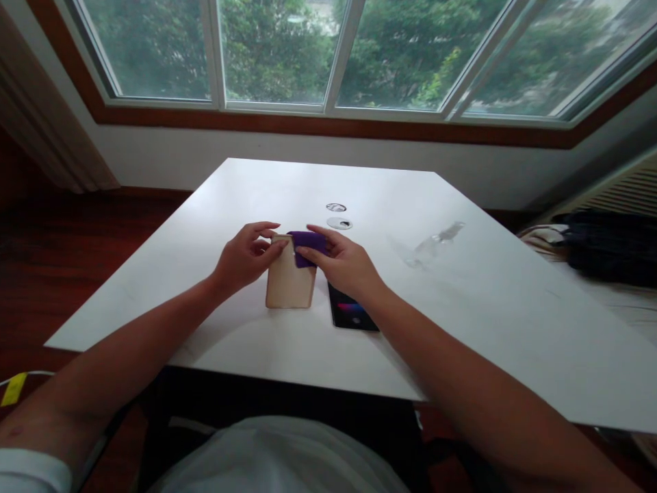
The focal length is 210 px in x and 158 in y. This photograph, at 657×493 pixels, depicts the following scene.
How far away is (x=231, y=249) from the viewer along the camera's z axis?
10.70 inches

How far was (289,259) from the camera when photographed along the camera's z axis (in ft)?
1.084

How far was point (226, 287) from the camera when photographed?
274mm

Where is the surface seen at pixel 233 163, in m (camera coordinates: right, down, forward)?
(-0.404, -0.478, 0.846)

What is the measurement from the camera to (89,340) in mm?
226

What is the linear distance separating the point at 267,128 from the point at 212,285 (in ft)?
6.528

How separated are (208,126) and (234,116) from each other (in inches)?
9.88

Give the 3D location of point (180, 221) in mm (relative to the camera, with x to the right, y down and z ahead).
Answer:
(-383, -88, 478)

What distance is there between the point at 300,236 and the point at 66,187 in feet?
8.565

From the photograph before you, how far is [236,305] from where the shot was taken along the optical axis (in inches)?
11.83

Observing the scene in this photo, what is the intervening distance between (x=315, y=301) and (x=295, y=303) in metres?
0.039

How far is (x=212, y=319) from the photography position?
11.13 inches

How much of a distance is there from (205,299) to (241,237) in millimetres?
123

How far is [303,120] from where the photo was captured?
62.71 inches

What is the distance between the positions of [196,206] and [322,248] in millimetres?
449

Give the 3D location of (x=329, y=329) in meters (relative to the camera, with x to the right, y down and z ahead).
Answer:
(-0.002, 0.174, 0.352)

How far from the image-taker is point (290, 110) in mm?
1358

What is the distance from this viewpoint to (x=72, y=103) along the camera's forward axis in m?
0.956
